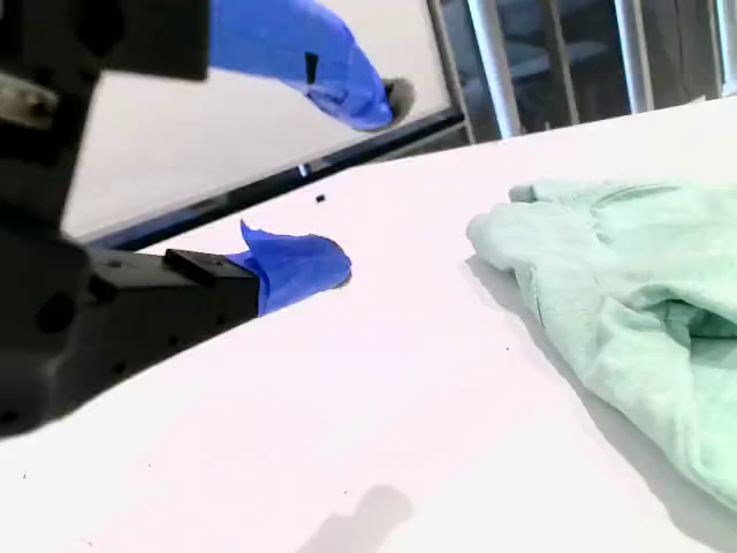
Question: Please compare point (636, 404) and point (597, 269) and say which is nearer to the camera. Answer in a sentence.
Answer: It's point (636, 404).

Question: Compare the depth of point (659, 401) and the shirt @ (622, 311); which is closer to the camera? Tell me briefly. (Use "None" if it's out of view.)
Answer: Closer: point (659, 401)

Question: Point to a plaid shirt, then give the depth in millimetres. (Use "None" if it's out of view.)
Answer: None

